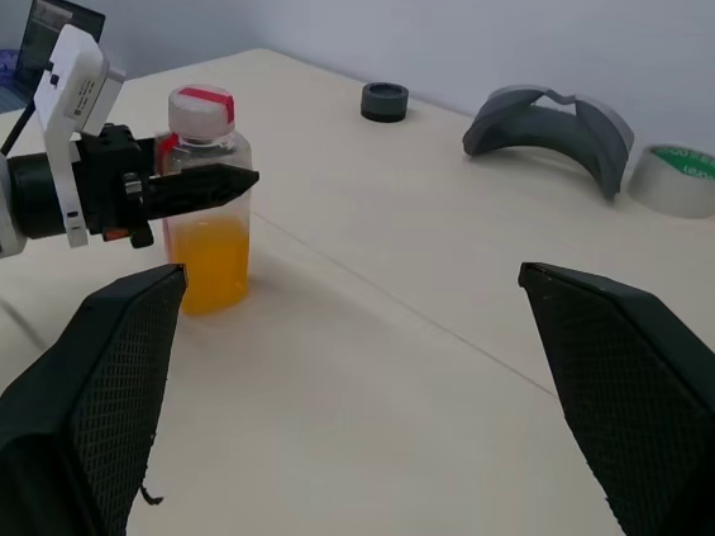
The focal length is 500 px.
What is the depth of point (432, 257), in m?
0.451
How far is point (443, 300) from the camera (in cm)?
40.6
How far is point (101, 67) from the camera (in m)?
0.247
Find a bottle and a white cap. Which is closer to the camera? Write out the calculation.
Bottle: at (206, 241), depth ≈ 34.9 cm
White cap: at (201, 110), depth ≈ 30.1 cm
Depths: 30.1 < 34.9
Answer: white cap
